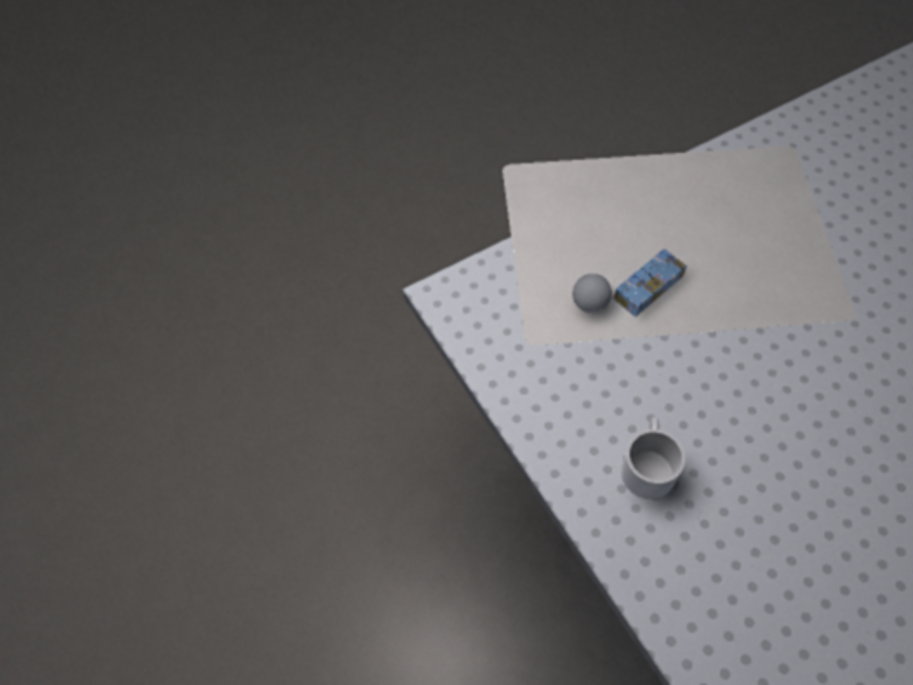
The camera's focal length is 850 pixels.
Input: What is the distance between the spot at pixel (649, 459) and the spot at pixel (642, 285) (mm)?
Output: 262 mm
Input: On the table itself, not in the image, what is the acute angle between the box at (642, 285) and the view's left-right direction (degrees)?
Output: 42°
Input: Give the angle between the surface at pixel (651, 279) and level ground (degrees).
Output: 1°
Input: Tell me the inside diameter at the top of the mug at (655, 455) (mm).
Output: 66 mm
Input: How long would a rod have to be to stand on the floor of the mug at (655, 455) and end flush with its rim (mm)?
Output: 56 mm
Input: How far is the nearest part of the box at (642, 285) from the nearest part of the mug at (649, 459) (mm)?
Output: 180 mm
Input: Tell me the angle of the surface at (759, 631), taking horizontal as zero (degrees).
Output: 0°
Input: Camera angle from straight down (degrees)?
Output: 31°
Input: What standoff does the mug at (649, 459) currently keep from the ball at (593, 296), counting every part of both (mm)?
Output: 186 mm
